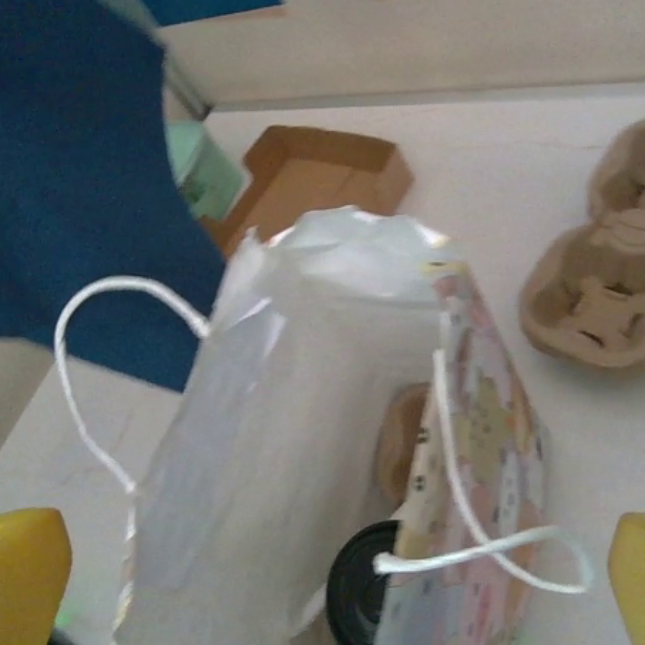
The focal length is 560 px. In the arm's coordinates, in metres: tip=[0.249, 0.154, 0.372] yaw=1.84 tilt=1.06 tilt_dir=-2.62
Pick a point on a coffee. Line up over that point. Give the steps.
Coffee: pixel (399, 437)
Going straight down, the gripper lands at: (557, 638)
Error right in the picture ~ -0.086 m
Error up in the picture ~ 0.138 m
Picture right, in the arm's axes = (cos(yaw), sin(yaw)) = (cos(1.84), sin(1.84)) = (-0.266, 0.964)
Picture up, in the arm's axes = (-sin(yaw), cos(yaw)) = (-0.964, -0.266)
Move = error right * picture right + error up * picture up = -0.086 * (-0.266, 0.964) + 0.138 * (-0.964, -0.266) = (-0.110, -0.120) m
Goal = tip + move = (0.249, 0.154) + (-0.110, -0.120) = (0.139, 0.034) m
Length of the move = sqrt((-0.110)**2 + (-0.120)**2) = 0.163 m
Lined up already (within 0.02 m)? 0.163 >= 0.02, so no
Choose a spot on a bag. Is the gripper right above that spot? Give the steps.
Bag: pixel (235, 466)
Going straight down, the gripper lands at: (557, 638)
Error right in the picture ~ -0.127 m
Error up in the picture ~ 0.073 m
Picture right, in the arm's axes = (cos(yaw), sin(yaw)) = (cos(1.84), sin(1.84)) = (-0.266, 0.964)
Picture up, in the arm's axes = (-sin(yaw), cos(yaw)) = (-0.964, -0.266)
Move = error right * picture right + error up * picture up = -0.127 * (-0.266, 0.964) + 0.073 * (-0.964, -0.266) = (-0.037, -0.142) m
Goal = tip + move = (0.249, 0.154) + (-0.037, -0.142) = (0.212, 0.012) m
Length of the move = sqrt((-0.037)**2 + (-0.142)**2) = 0.147 m
Lined up (within 0.02 m)? 0.147 >= 0.02, so no
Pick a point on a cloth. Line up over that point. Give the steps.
Cloth: pixel (22, 181)
Going straight down, the gripper lands at: (557, 638)
Error right in the picture ~ -0.168 m
Error up in the picture ~ 0.173 m
Picture right, in the arm's axes = (cos(yaw), sin(yaw)) = (cos(1.84), sin(1.84)) = (-0.266, 0.964)
Picture up, in the arm's axes = (-sin(yaw), cos(yaw)) = (-0.964, -0.266)
Move = error right * picture right + error up * picture up = -0.168 * (-0.266, 0.964) + 0.173 * (-0.964, -0.266) = (-0.122, -0.208) m
Goal = tip + move = (0.249, 0.154) + (-0.122, -0.208) = (0.127, -0.054) m
Length of the move = sqrt((-0.122)**2 + (-0.208)**2) = 0.241 m
Lined up already (within 0.02 m)? 0.241 >= 0.02, so no
